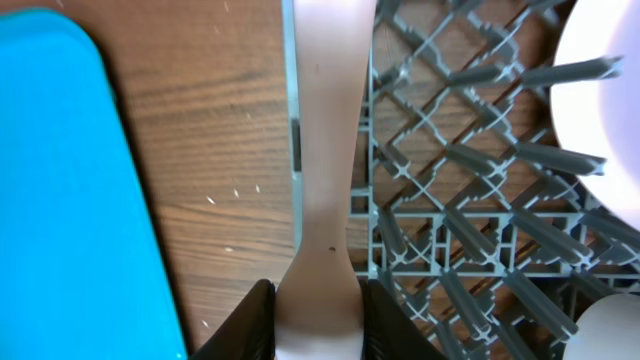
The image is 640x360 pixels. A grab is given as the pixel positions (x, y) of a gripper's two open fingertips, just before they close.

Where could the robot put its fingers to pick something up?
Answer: [[466, 137], [480, 184]]

